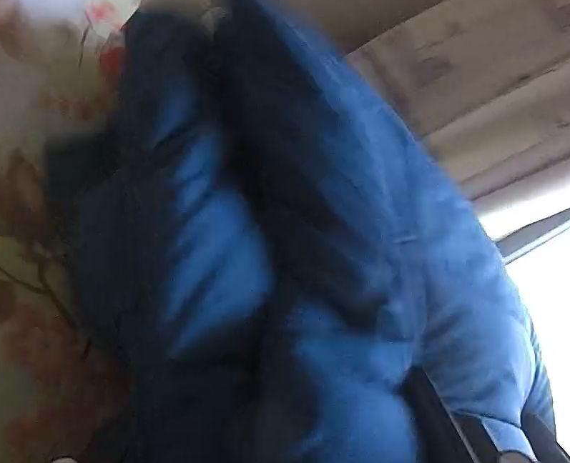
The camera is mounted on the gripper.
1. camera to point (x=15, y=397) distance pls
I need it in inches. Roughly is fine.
4 inches
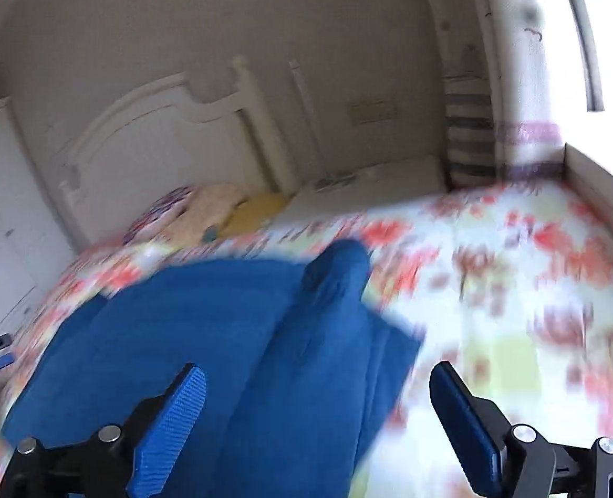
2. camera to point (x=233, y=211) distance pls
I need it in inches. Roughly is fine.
48 inches
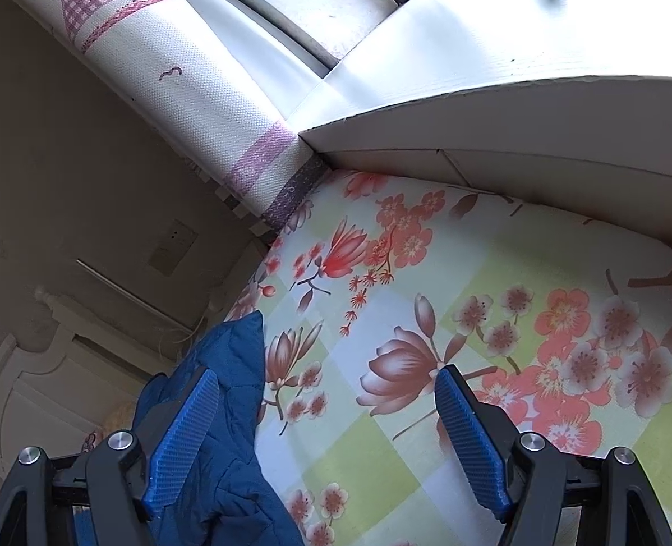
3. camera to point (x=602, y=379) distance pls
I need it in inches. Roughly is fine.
4 inches
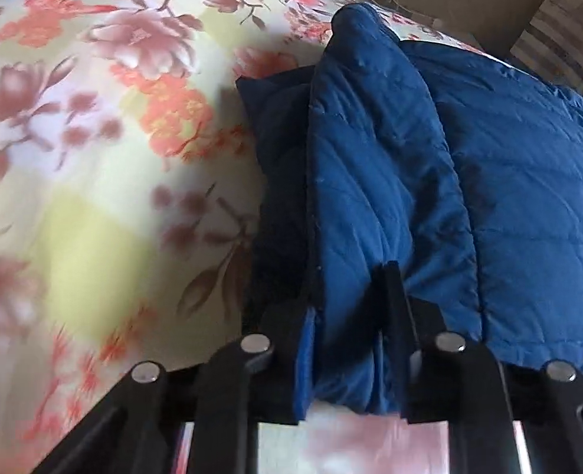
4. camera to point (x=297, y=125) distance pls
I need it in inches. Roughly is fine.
7 inches
